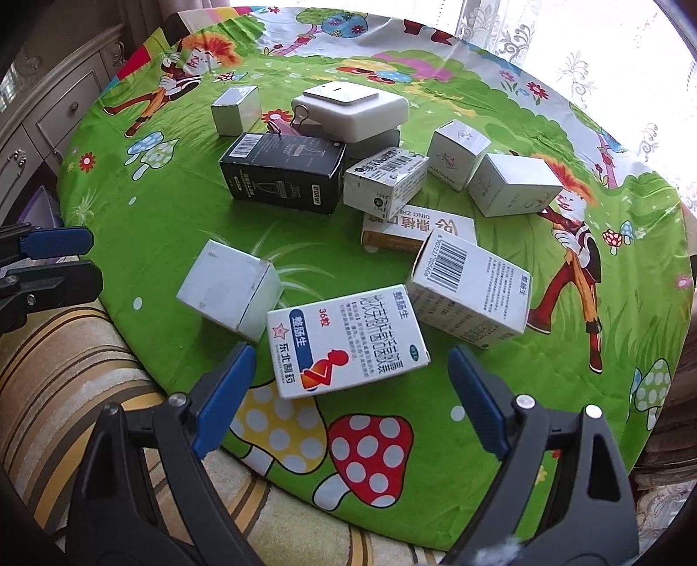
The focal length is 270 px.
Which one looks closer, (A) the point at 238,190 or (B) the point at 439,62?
(A) the point at 238,190

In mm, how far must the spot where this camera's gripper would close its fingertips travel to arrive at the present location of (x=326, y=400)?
38

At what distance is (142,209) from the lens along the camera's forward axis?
0.18m

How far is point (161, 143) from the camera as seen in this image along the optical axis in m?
0.23

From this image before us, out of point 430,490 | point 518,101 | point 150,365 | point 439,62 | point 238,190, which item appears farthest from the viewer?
point 439,62

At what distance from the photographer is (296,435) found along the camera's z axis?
124mm

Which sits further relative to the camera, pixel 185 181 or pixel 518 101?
pixel 518 101

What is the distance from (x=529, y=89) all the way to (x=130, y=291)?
60.0 cm

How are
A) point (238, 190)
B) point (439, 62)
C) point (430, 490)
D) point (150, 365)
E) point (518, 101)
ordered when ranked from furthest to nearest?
point (439, 62) → point (518, 101) → point (238, 190) → point (150, 365) → point (430, 490)

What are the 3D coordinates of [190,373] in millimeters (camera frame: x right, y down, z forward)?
(-100, 64, 134)

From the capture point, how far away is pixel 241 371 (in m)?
0.09

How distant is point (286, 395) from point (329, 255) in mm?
98

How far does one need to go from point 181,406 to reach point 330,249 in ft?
0.43

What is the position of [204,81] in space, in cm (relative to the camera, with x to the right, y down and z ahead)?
(-24.2, -30.8, 30.5)

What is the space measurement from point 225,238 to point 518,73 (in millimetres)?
529

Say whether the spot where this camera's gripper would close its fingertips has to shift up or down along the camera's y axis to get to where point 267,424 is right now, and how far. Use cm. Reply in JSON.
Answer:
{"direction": "down", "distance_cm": 4.9}

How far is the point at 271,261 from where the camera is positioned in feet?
0.56

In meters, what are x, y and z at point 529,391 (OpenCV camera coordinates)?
(0.120, 0.082, 0.139)

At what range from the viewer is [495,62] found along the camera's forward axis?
0.32 m

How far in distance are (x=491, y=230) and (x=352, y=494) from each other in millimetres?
211

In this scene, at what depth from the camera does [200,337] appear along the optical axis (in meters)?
0.14

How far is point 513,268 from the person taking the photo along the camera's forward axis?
133 mm

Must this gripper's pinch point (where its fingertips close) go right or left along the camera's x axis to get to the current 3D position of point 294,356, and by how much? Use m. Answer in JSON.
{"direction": "left", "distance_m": 0.026}

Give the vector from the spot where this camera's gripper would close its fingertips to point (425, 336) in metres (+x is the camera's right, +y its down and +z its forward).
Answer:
(0.043, 0.004, 0.026)

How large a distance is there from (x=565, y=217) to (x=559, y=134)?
0.612 ft

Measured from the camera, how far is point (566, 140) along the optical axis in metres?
0.28
